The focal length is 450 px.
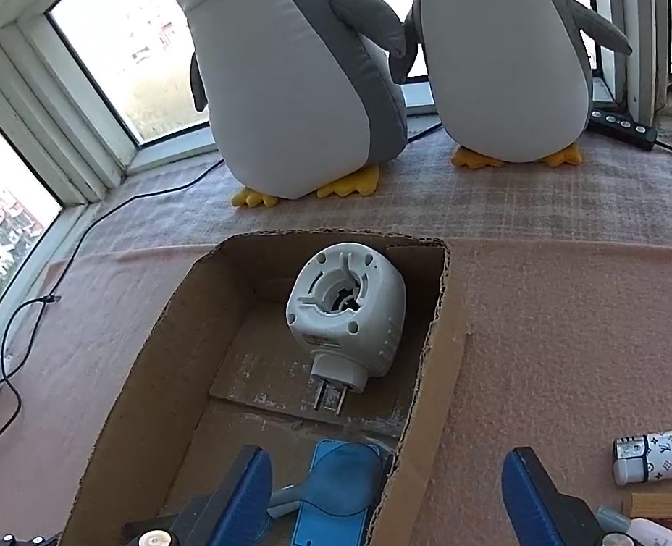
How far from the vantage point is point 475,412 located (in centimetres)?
21.0

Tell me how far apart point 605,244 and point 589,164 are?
3.60 inches

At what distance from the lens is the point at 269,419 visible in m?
0.25

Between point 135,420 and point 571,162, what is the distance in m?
0.35

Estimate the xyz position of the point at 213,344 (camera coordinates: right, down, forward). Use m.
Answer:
(-0.082, 0.045, 0.287)

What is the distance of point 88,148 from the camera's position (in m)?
0.58

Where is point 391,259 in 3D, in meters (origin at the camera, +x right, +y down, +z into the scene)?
(0.028, -0.007, 0.230)

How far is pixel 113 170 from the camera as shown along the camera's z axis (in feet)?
2.05

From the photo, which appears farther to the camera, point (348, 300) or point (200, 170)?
point (200, 170)

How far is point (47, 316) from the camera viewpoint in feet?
1.56

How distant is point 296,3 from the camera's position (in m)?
0.28

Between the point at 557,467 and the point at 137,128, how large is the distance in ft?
2.24

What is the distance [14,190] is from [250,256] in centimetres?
53.1

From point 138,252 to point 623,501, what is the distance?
0.48 m

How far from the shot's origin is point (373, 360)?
0.21m

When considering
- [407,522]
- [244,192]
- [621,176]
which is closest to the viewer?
[407,522]

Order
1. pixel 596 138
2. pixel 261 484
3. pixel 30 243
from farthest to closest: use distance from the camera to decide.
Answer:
pixel 30 243, pixel 596 138, pixel 261 484

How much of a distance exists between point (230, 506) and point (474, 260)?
229mm

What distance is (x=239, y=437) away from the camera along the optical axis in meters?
0.25

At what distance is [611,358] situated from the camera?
197mm

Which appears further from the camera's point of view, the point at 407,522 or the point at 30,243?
the point at 30,243

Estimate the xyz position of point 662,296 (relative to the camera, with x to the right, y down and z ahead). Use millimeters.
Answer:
(185, 7, 206)

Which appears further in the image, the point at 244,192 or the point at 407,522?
the point at 244,192
